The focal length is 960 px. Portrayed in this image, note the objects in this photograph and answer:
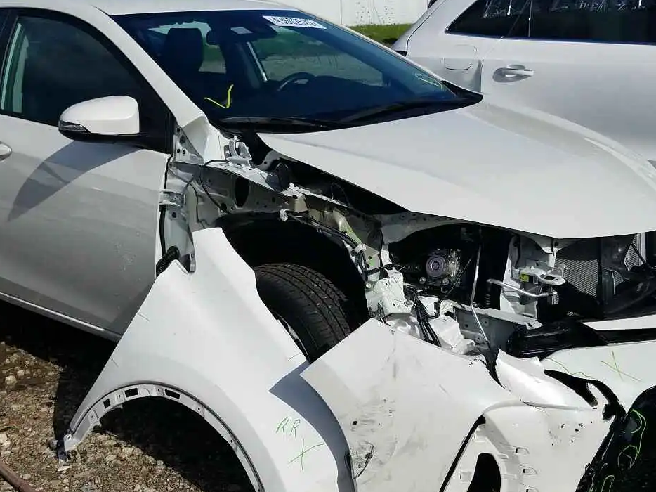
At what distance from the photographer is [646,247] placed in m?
3.30

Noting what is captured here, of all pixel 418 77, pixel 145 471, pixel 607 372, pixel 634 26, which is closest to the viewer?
pixel 607 372

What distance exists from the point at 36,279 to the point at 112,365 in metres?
0.95

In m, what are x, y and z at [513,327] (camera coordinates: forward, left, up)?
(2.88, -0.55, -0.24)

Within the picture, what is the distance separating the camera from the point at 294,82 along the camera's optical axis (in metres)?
3.87

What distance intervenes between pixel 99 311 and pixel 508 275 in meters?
1.72

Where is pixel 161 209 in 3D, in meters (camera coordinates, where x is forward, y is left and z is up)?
(3.49, 0.61, 0.13)

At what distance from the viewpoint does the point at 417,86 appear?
4.17 m

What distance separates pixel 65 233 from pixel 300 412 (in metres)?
1.43

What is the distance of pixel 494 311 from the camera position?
289 cm

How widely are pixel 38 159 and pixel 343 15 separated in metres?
32.1

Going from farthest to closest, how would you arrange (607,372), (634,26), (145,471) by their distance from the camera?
(634,26) > (145,471) > (607,372)

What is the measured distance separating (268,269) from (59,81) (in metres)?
1.39

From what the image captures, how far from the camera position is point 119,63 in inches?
147

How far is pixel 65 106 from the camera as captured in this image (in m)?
3.88

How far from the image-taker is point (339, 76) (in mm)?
4021

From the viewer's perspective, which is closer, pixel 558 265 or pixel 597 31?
pixel 558 265

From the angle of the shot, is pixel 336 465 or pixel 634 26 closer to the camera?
pixel 336 465

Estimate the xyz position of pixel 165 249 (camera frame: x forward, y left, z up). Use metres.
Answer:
(3.51, 0.60, -0.01)

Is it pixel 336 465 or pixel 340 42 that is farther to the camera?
pixel 340 42

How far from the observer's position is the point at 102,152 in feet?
12.0

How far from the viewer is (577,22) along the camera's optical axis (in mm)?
5770

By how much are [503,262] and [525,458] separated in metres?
0.60
